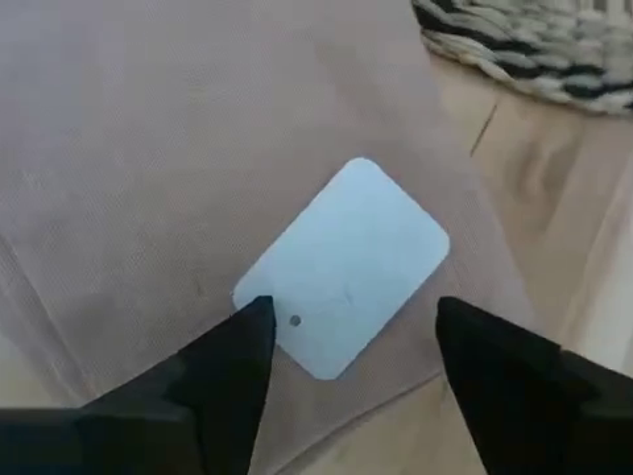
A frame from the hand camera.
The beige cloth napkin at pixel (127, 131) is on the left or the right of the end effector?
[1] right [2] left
[2] left
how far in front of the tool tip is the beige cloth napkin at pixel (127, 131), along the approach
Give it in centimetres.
1.3 cm
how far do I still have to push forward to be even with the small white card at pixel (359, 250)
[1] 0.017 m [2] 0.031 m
[1] 0.017 m
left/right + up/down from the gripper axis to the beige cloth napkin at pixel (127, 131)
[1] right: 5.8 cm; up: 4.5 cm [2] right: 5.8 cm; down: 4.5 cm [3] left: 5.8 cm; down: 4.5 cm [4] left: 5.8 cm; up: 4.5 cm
[4] left: 5.8 cm; up: 4.5 cm
